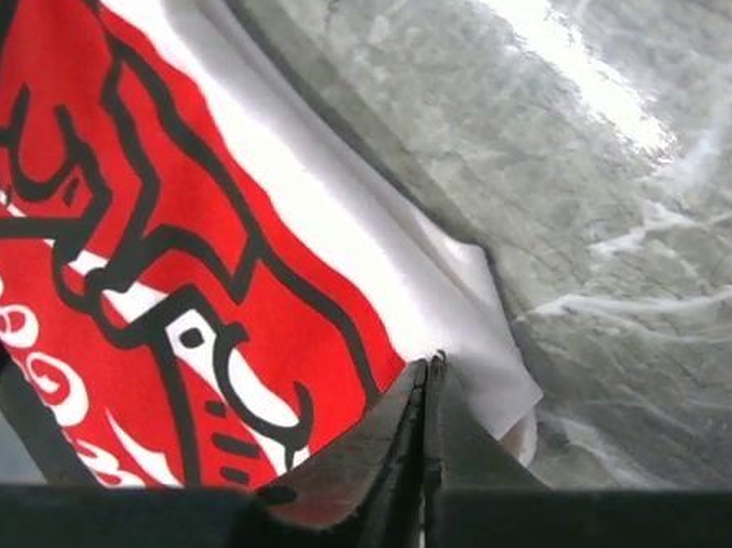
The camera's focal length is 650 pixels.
Along the direction of approach, how far does the cloth seen at 202,279 lie ahead of the tips? (Unit: inches) Just the number. Answer: 1.7
Would you say the cloth seen at 202,279 is left or right of the gripper? Answer: left
